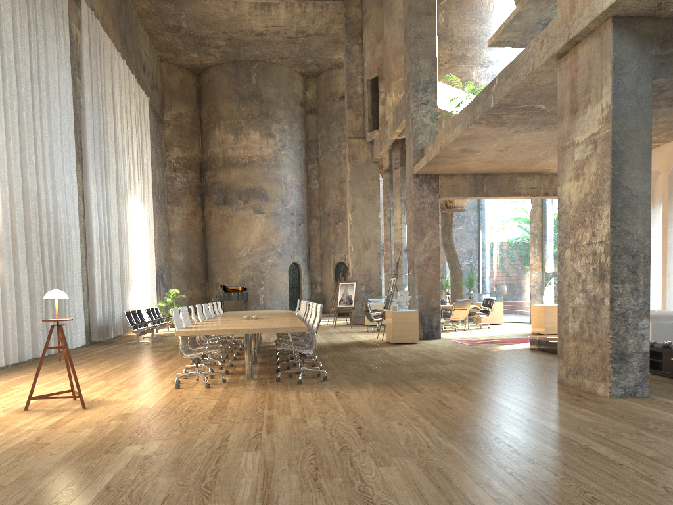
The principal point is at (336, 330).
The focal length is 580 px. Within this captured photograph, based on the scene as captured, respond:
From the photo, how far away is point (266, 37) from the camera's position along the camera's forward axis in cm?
2349

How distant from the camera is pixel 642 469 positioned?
3684mm

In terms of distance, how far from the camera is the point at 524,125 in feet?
31.3

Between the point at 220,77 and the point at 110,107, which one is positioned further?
the point at 220,77

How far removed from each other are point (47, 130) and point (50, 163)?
0.67m

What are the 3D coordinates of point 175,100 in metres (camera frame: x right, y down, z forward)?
(-7.28, -10.38, 26.05)

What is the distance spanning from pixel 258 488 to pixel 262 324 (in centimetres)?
458

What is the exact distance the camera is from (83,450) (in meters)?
4.49

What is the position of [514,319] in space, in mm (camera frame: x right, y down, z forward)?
(10006, -639, 32390)

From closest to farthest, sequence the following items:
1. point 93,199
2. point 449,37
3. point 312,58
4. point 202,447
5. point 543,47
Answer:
1. point 202,447
2. point 543,47
3. point 93,199
4. point 449,37
5. point 312,58

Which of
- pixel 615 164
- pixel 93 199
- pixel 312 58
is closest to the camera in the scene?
pixel 615 164

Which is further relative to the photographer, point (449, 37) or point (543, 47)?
point (449, 37)

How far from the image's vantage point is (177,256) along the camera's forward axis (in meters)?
26.4

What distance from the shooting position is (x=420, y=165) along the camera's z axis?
41.7 ft

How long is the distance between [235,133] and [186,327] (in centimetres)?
2056

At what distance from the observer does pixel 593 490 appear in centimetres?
333

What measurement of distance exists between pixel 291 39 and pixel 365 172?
7.84 m

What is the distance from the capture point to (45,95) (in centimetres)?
1186

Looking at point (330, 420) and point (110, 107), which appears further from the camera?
point (110, 107)

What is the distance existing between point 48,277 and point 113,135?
6.95 metres

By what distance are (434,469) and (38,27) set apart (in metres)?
12.3

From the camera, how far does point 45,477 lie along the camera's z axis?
12.6 feet

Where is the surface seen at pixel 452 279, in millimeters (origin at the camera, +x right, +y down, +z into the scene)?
(4288, -1903, 21350)
